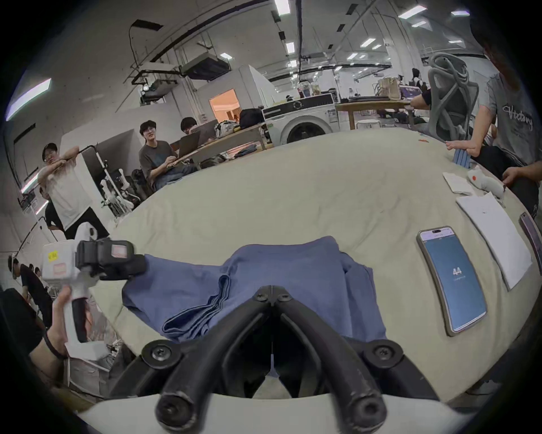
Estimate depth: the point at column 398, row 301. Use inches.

4.8 in.

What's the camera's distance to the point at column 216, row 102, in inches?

195.6 in.

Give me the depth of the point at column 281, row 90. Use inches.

243.7 in.

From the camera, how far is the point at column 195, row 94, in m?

4.630 m.

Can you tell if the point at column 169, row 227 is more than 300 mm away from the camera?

Yes.

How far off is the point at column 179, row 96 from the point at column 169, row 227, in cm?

667.8 cm.

